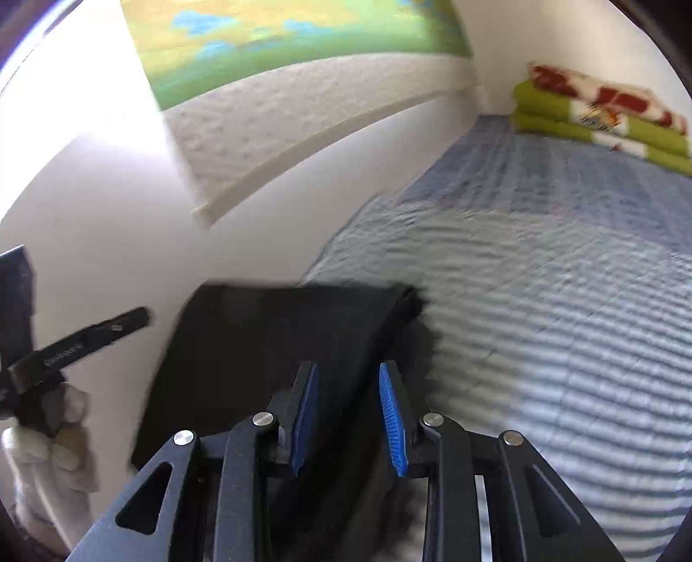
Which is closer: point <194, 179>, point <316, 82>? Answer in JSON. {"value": "point <194, 179>"}
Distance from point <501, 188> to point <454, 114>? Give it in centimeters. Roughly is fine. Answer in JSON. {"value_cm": 46}
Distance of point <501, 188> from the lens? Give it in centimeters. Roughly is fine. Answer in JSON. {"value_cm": 48}
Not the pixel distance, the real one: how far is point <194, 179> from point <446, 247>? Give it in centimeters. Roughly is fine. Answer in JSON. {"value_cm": 37}
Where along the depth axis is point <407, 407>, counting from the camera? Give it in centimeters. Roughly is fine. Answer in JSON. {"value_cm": 9}
